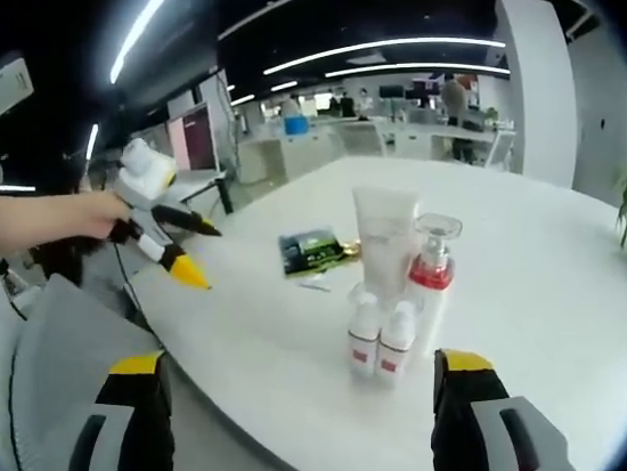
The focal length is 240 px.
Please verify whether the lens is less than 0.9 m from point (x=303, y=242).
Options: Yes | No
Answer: Yes
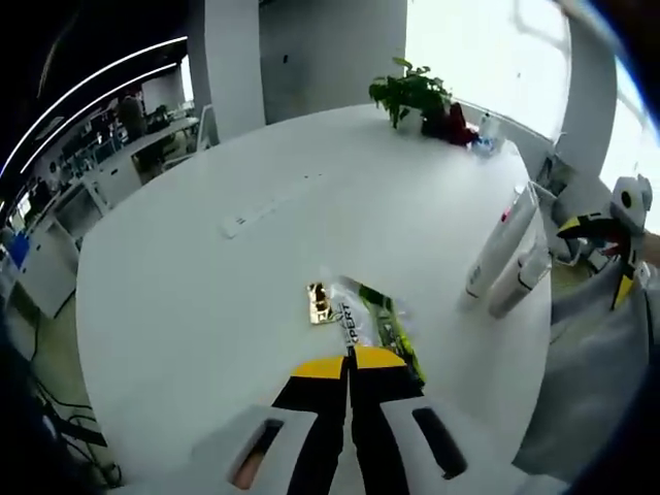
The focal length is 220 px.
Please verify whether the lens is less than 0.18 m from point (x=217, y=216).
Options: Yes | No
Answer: No
